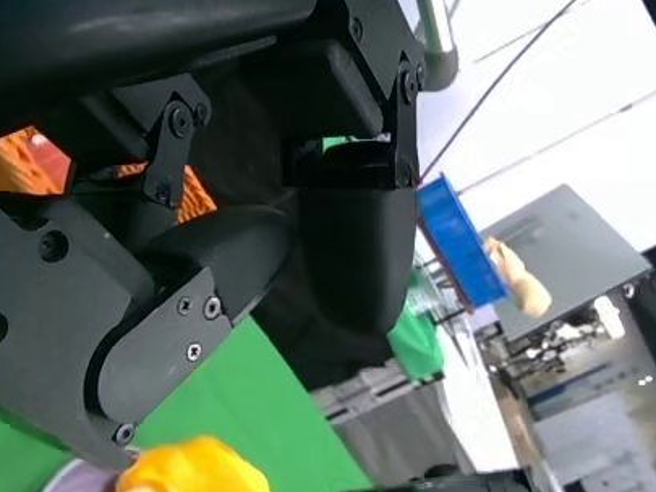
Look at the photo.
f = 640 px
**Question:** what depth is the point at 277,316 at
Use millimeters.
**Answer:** Roughly 1160 millimeters.

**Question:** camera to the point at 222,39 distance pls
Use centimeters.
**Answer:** That's 7.5 centimeters.

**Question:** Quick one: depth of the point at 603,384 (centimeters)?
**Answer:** Looks like 572.3 centimeters.

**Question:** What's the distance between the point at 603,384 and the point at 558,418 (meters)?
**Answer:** The distance is about 0.504 meters.

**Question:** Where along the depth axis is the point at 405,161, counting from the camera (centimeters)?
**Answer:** About 13.4 centimeters from the camera.

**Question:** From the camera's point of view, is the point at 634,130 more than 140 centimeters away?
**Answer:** Yes.

